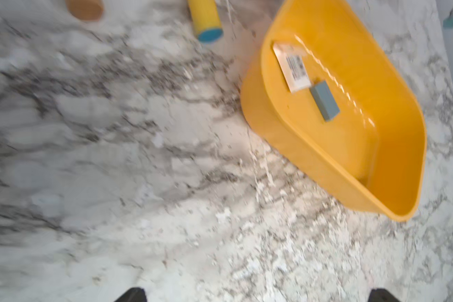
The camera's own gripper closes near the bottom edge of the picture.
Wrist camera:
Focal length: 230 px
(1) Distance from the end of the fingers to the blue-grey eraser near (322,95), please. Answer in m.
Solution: 0.254 m
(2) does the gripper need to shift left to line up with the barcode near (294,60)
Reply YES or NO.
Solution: NO
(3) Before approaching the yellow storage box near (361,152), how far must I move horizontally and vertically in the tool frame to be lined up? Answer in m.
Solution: right by 0.153 m, down by 0.047 m
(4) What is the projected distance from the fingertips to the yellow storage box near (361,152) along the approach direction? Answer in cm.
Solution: 24.5 cm
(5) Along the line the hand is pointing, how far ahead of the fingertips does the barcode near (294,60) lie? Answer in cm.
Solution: 24.0 cm
